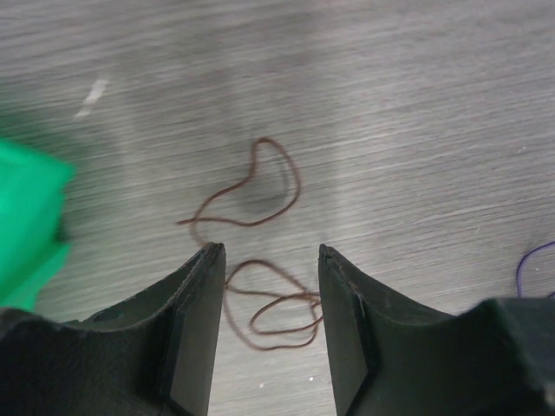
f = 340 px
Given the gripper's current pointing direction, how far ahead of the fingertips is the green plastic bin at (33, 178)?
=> 1.3 cm
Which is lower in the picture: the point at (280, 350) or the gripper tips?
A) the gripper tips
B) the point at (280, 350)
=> B
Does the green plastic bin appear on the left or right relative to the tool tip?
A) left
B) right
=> A
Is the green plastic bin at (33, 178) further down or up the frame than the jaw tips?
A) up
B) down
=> A
